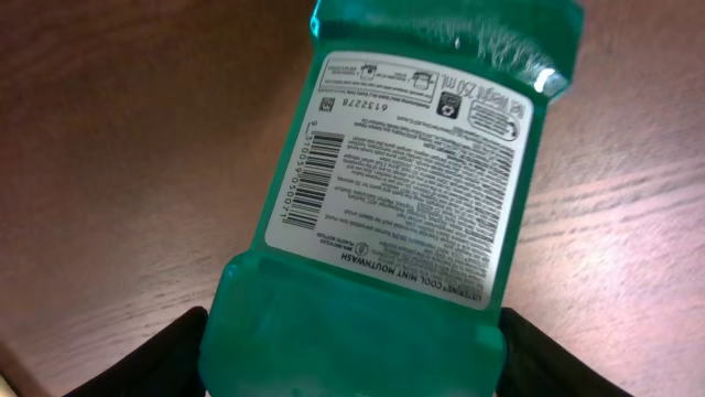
Q: distance between the spot at (x=239, y=272) and the spot at (x=565, y=119)? Give it in cm.
17.0

Q: distance between the spot at (x=251, y=181) and the spot at (x=622, y=97)? Give it in cm.
18.8

Q: distance between the spot at (x=461, y=228) and the spot at (x=67, y=328)? Give it in cm.
27.2

Please tell me the depth of the spot at (x=73, y=127) as seen from the camera. Give it in cm.
18.3

Estimate how far from the lens the spot at (x=251, y=181) is. Give it in cm.
19.1

Is the camera closer to the spot at (x=239, y=272) than to the spot at (x=565, y=119)? (yes/no)
yes

